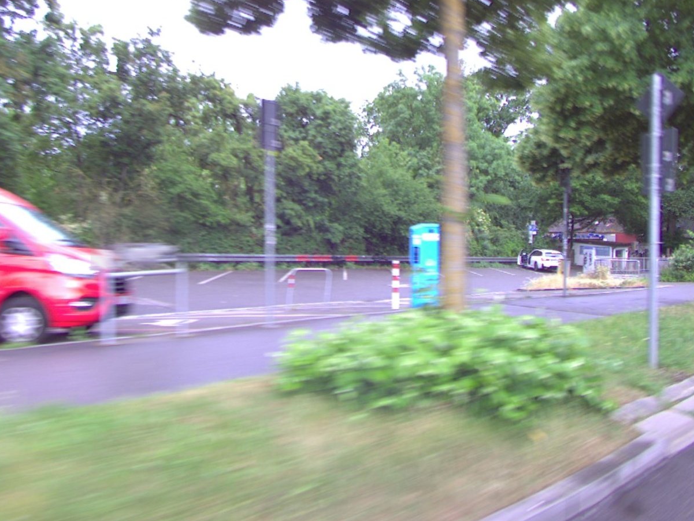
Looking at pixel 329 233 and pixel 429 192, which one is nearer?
pixel 329 233

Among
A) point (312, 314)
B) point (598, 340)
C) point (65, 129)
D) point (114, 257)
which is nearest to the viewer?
point (114, 257)

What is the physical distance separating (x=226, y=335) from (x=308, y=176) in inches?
961

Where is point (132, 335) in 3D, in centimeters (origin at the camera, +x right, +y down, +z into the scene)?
(-285, 96, 740)

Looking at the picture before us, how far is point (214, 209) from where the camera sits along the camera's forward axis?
80.7ft

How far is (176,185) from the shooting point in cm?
2381

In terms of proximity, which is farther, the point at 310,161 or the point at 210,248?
the point at 310,161

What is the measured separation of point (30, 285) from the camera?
6.95 metres

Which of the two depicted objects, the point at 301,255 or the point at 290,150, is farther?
the point at 301,255

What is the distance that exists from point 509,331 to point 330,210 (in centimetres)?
2513

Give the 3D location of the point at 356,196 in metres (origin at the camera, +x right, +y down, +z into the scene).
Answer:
(0.47, -3.30, 30.64)

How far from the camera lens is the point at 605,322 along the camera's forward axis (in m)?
9.17

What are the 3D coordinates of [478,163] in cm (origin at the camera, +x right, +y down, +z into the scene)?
(993, -714, 4475)

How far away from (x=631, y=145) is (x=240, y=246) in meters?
17.4

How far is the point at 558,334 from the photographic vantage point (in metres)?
8.24

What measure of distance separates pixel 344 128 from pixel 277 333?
71.0 feet

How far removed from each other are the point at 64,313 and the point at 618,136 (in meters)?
12.3

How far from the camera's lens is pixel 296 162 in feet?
89.3

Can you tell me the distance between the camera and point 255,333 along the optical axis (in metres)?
7.98

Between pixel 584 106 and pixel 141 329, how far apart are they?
9.60 meters

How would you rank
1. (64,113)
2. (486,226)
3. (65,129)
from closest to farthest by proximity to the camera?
(64,113)
(65,129)
(486,226)

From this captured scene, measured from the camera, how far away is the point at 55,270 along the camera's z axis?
7082mm

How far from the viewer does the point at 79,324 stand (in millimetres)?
7167
